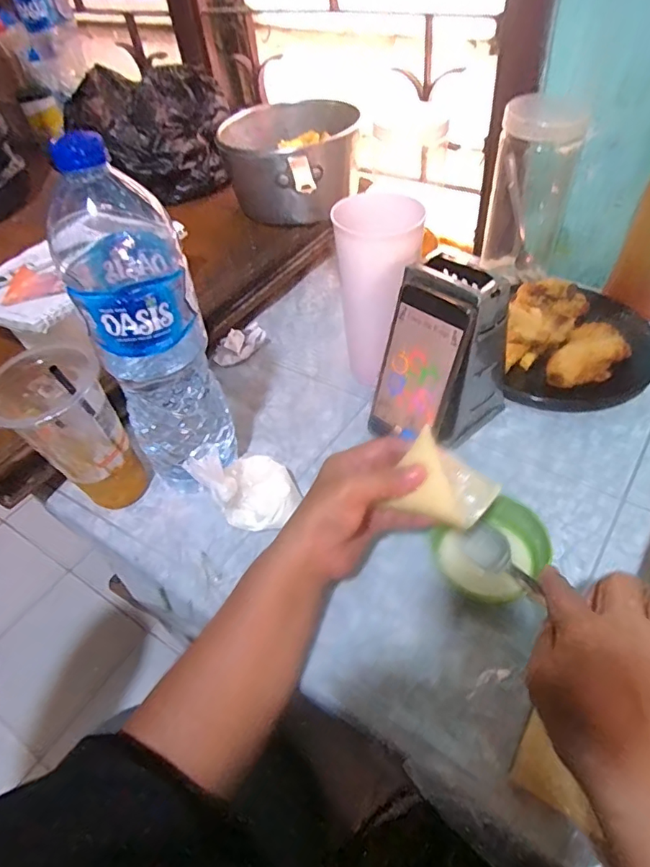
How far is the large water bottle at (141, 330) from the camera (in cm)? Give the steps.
Edge pixels: (54, 140), (191, 487)
Physical size parallel to the image plane ≈ 30.8 cm
Apparent size = √((191 - 54)² + (487 - 140)²) = 373 px
Focal length ≈ 520 px
Distance from the camera = focal length × physical size / apparent size = 520 × 30.8 / 373 = 42.9 cm
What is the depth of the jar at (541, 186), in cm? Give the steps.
Edge pixels: (551, 95), (511, 276)
Physical size parallel to the image plane ≈ 23.5 cm
Apparent size = √((551 - 511)² + (276 - 95)²) = 185 px
Distance from the camera = focal length × physical size / apparent size = 520 × 23.5 / 185 = 66.1 cm
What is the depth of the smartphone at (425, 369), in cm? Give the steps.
Edge pixels: (419, 287), (378, 435)
Physical size parallel to the image plane ≈ 14.6 cm
Apparent size = √((419 - 378)² + (435 - 287)²) = 154 px
Distance from the camera = focal length × physical size / apparent size = 520 × 14.6 / 154 = 49.3 cm
